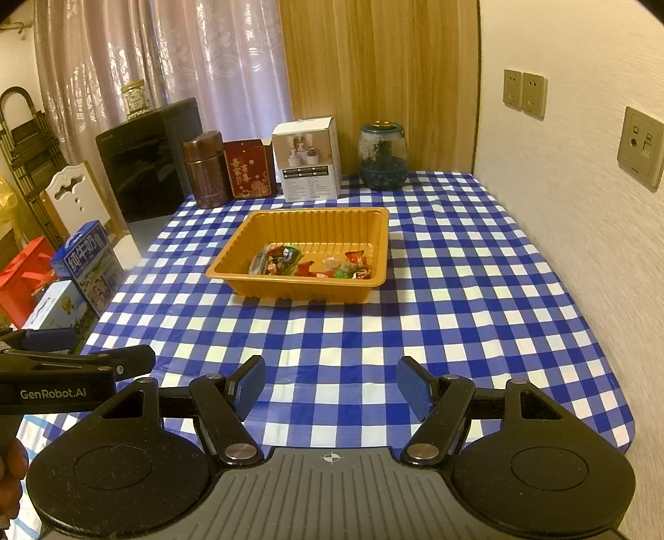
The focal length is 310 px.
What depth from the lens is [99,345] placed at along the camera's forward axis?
0.431 meters

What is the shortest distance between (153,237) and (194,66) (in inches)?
40.86

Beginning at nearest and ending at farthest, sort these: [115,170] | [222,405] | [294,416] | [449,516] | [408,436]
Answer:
[449,516] < [222,405] < [408,436] < [294,416] < [115,170]

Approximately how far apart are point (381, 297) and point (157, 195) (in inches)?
36.04

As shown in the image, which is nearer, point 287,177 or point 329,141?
point 329,141

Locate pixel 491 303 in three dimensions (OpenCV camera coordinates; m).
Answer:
(0.247, 0.025, 0.438)

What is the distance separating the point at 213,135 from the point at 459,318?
2.291 feet

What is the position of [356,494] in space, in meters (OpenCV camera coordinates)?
(0.004, 0.036, 0.046)

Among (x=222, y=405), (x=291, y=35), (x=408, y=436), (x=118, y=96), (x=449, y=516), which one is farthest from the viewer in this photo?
(x=118, y=96)

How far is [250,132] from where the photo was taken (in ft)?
5.084

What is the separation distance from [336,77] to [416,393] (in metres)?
0.797

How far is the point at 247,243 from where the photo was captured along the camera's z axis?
56.3 centimetres

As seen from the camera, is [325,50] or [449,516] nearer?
[449,516]

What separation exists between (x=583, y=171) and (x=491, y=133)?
367 mm

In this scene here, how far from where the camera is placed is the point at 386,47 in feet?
1.956

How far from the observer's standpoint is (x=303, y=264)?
1.621 ft

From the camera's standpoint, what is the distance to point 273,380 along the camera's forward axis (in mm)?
380

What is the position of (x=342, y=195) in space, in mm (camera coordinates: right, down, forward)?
(28, -228, 749)

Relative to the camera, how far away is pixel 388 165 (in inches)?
27.73

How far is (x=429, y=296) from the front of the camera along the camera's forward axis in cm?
46.6

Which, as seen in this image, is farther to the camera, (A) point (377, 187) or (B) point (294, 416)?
(A) point (377, 187)

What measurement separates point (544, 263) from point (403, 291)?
296mm

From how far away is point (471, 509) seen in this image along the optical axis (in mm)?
39
